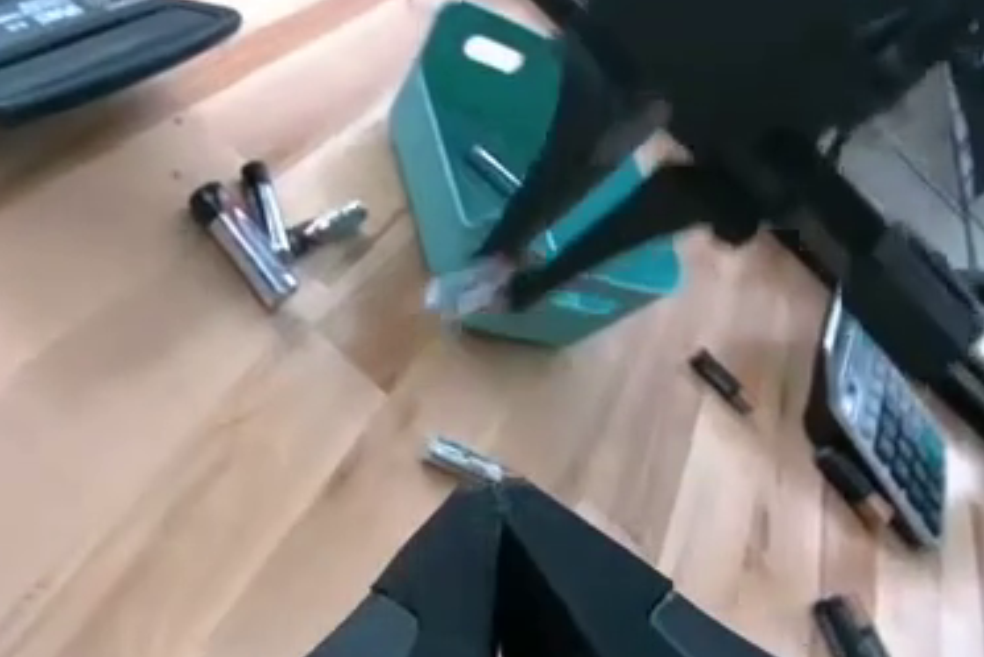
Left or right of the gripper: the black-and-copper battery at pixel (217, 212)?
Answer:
left
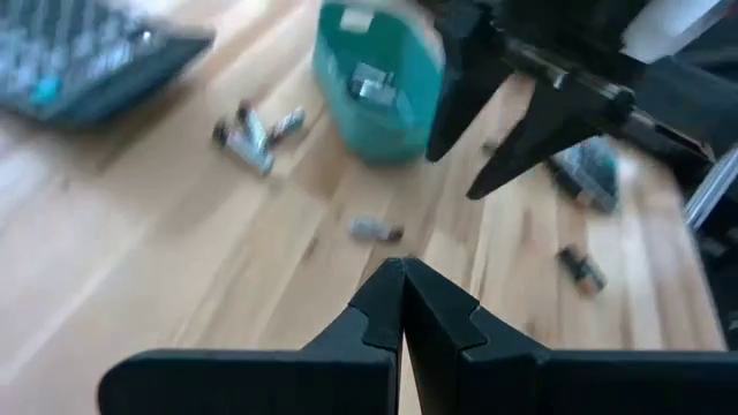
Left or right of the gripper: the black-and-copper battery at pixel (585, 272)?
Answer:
right
